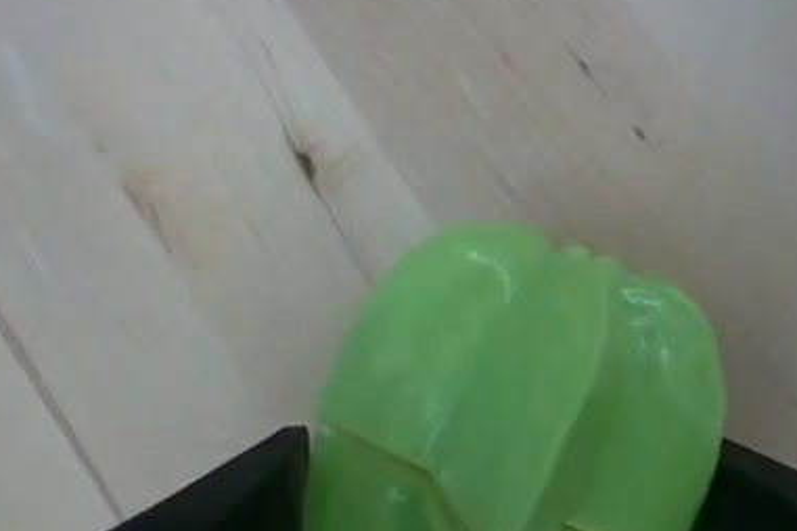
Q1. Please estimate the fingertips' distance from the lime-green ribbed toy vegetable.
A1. Around 0.9 in

